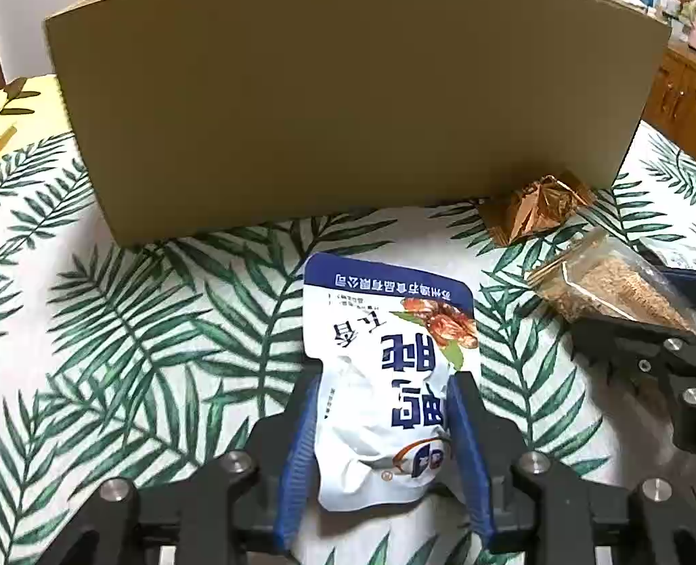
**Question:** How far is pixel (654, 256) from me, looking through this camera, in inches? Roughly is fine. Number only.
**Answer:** 8

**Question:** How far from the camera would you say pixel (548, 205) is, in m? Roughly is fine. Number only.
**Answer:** 0.20

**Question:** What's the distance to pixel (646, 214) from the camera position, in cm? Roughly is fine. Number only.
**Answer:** 22

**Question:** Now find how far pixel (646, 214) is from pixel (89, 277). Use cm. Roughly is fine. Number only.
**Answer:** 33

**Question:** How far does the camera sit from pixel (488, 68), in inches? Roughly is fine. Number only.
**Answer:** 6

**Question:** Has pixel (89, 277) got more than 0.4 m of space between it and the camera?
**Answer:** No.

